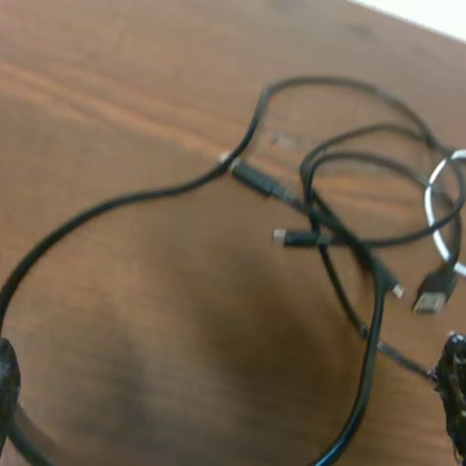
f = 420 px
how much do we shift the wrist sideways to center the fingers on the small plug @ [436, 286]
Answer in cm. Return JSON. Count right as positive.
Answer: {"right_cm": 12.4}
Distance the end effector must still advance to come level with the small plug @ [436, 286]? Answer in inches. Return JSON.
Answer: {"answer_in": 5.3}
